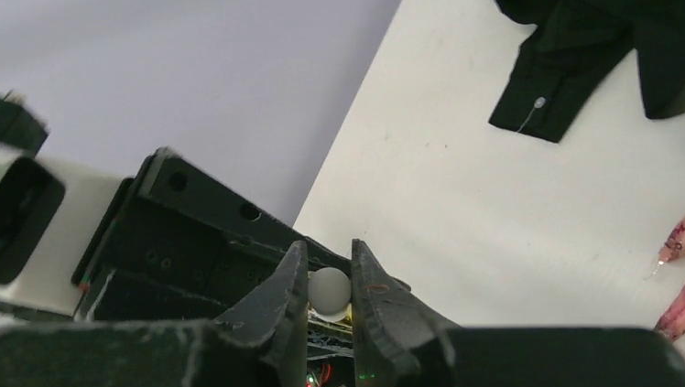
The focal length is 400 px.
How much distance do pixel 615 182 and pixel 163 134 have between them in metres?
0.637

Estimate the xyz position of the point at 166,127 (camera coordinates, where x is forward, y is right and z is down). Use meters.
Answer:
(0.666, -0.300, -0.112)

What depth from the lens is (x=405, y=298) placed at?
0.293ft

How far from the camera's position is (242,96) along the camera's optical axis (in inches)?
27.63

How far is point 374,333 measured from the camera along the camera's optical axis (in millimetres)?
67

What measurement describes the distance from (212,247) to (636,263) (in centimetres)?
30.5

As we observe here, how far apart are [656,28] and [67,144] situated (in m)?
0.745

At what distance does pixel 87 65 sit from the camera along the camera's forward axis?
1.933 ft

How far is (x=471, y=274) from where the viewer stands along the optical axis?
0.413 meters

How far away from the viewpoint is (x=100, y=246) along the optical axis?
0.150 meters

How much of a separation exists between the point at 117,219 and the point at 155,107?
563mm

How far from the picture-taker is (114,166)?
25.59 inches

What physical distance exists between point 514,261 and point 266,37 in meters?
0.544

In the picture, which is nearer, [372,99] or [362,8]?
[372,99]

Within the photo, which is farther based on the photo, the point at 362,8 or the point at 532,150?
the point at 362,8

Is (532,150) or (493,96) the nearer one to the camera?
(532,150)

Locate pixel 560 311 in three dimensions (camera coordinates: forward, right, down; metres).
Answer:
(0.328, 0.182, 0.098)

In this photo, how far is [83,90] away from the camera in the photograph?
23.55 inches

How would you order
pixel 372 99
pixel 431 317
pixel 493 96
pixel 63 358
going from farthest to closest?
1. pixel 372 99
2. pixel 493 96
3. pixel 431 317
4. pixel 63 358

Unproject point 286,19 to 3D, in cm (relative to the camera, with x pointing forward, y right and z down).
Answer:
(69.1, -9.9, -30.4)

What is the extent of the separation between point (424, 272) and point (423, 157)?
0.515ft

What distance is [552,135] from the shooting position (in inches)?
14.97

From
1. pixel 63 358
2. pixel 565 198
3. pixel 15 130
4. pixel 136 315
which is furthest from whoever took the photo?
pixel 565 198
